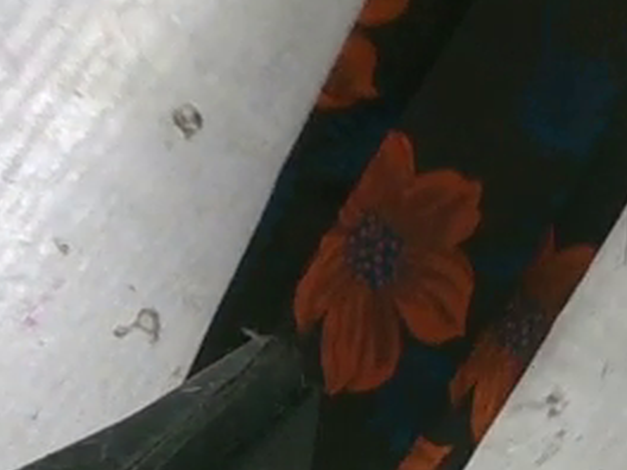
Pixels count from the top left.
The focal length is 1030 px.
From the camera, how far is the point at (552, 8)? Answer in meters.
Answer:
It's roughly 0.175 m from the lens.
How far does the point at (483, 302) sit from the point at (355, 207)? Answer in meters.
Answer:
Best guess: 0.029 m.
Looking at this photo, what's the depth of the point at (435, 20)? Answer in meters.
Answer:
Depth: 0.176 m.
